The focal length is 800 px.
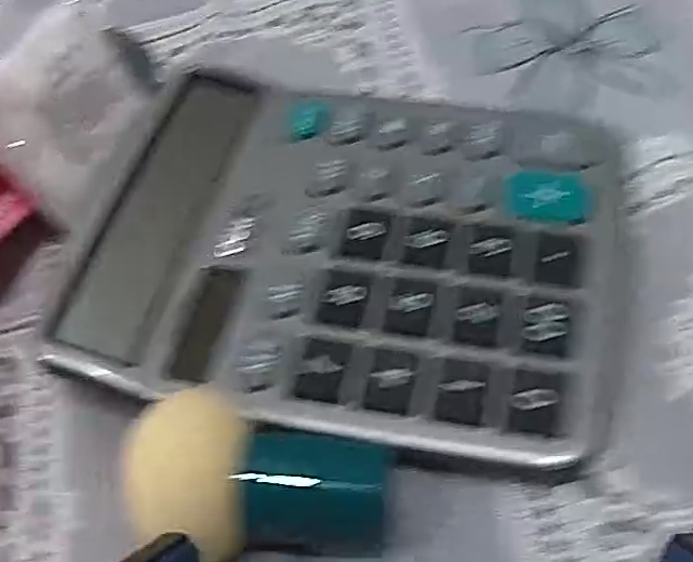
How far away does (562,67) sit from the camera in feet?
0.856

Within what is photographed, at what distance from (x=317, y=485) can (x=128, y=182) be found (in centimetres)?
11.4

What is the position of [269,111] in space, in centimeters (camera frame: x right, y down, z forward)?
(-2.5, -5.3, 25.1)

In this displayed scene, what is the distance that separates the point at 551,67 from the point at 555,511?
6.17 inches

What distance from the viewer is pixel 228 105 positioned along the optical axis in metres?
0.252

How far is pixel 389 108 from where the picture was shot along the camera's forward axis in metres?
0.246

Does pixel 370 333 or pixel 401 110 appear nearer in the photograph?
pixel 370 333

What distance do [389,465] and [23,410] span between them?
4.31 inches

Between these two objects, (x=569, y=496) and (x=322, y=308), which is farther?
(x=322, y=308)

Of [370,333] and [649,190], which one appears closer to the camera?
[370,333]

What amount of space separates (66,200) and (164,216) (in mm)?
33

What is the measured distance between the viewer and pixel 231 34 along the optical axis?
305mm

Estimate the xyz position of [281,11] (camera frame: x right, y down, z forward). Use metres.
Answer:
(-0.027, -0.107, 0.311)

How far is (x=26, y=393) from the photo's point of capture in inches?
8.47

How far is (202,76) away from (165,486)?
146mm

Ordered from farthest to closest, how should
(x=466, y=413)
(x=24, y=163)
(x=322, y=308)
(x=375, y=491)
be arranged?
1. (x=24, y=163)
2. (x=322, y=308)
3. (x=466, y=413)
4. (x=375, y=491)

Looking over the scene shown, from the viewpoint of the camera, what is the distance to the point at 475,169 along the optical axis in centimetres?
22.5

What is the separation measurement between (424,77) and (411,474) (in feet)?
0.476

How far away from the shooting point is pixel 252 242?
21.9 centimetres

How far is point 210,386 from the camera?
19.4 centimetres

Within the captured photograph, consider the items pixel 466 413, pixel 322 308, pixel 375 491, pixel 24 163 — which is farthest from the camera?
pixel 24 163

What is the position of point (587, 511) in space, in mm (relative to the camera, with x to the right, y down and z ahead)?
(52, 50, 166)

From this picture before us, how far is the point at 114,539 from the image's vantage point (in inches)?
7.21
